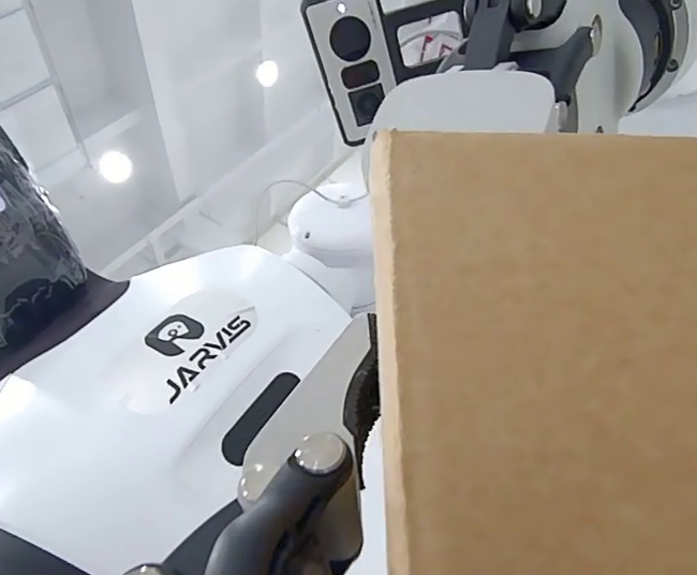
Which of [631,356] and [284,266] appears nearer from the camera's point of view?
[631,356]

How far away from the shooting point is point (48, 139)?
14.087 feet

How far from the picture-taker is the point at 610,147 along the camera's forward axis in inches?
3.65

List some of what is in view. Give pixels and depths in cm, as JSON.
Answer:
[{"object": "carton", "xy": [676, 422], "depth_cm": 6.1}]

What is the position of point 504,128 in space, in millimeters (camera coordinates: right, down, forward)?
(40, -42, 137)

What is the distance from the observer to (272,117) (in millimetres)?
5715

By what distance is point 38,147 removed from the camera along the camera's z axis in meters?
4.263

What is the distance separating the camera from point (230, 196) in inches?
218.60

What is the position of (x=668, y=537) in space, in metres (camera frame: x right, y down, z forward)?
(0.036, 0.029, 0.052)

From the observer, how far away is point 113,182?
4.722 m

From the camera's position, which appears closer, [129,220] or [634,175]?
[634,175]

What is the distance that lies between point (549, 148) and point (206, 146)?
5399mm

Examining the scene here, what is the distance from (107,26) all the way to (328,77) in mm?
4880

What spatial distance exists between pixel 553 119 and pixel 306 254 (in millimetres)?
389

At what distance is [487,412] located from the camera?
64 mm

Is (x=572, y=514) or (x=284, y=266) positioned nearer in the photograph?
(x=572, y=514)

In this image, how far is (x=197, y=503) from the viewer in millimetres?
299

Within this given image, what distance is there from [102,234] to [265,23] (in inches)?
96.38
